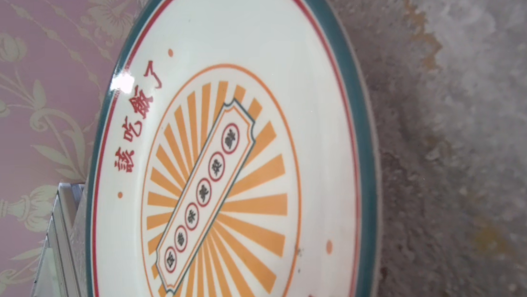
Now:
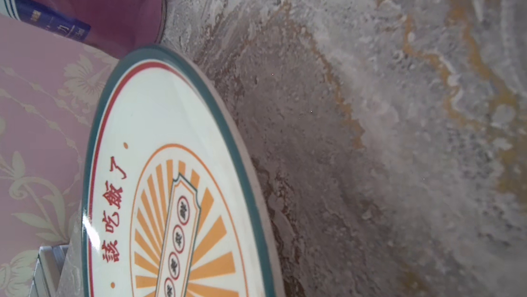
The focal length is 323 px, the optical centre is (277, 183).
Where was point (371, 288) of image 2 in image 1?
[429, 244]
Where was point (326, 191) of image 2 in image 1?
[380, 124]
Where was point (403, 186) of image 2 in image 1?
[491, 117]
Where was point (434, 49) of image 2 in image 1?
out of view
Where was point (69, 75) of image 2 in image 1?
[93, 2]
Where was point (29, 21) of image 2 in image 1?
out of view
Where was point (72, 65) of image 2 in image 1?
out of view
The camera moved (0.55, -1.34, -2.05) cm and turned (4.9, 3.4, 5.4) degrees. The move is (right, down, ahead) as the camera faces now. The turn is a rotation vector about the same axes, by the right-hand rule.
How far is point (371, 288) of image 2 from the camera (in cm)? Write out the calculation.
Same point in image 1: (429, 244)
Lens distortion: small, but non-square pixels can throw off triangulation
Estimated depth ≈ 10.6 cm
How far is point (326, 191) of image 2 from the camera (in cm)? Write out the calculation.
Same point in image 1: (380, 124)
Lens distortion: small
With the camera's turn undone = (380, 124) rotated by (-4.9, -3.4, -5.4) degrees = (354, 145)
Parallax in y = 145 - 191 = -46 px
Pixels from centre = 145 - 183 = -38 px
Depth = (focal length * move down - pixels from centre * move ahead) / parallax = (323 * (-1.34) - (-38) * (-2.05)) / (-46) = (-432.82 - 77.9) / (-46) = -510.72 / (-46) = 11.1 cm
